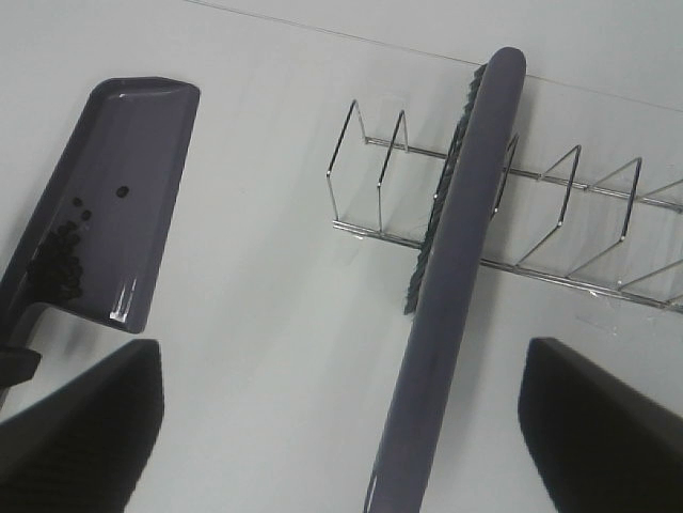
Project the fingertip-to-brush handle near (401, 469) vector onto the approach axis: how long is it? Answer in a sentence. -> The gripper's remaining advance to be level with the brush handle near (401, 469) is 112 mm.
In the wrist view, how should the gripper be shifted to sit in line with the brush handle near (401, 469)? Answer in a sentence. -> The horizontal and vertical correction to target the brush handle near (401, 469) is 33 mm to the right and 136 mm down.
